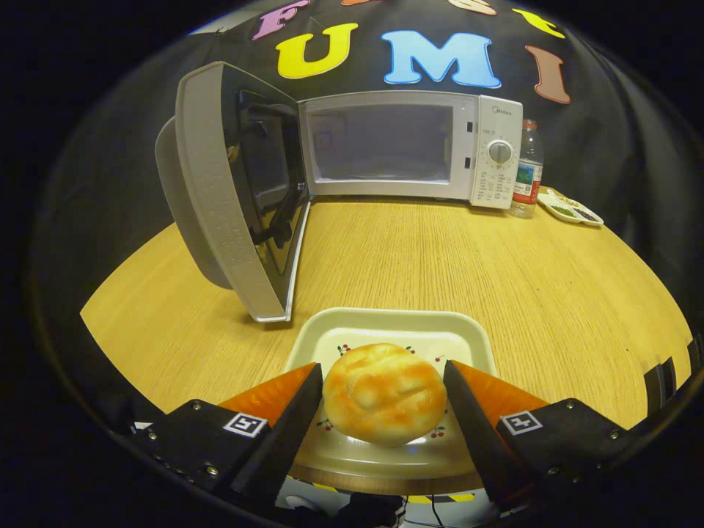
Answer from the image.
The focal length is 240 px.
As far as I can tell, the bun at (x=384, y=394) is 104 mm from the camera.
As far as I can tell, pixel (x=347, y=300) is 240 mm from the camera.
As far as I can tell, the microwave door at (x=232, y=198) is 130 mm from the camera.
